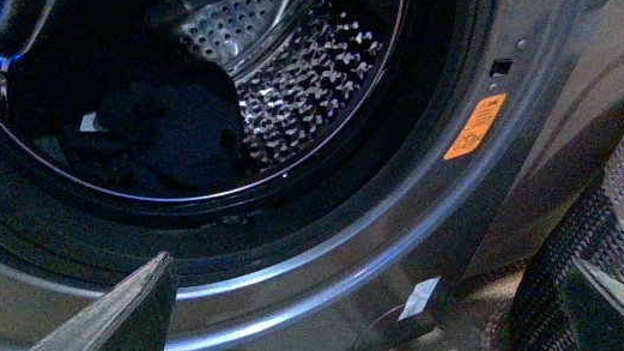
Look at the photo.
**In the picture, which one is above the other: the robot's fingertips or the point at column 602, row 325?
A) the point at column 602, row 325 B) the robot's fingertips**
B

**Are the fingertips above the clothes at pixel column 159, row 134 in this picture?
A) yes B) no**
B

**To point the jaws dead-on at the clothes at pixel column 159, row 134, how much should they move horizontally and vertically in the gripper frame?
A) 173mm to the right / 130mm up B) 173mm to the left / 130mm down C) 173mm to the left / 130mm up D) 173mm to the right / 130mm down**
B

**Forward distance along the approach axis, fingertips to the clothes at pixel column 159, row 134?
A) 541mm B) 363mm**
B

